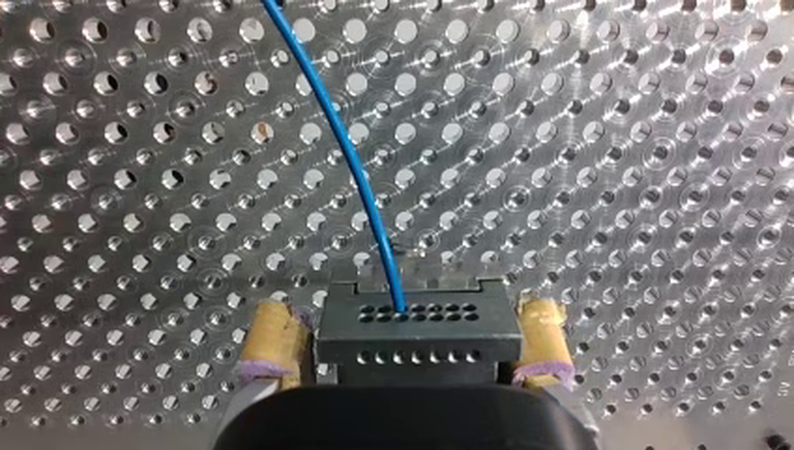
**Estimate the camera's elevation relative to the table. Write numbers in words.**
two hundred thirty-three millimetres

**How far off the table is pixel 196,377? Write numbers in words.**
zero millimetres

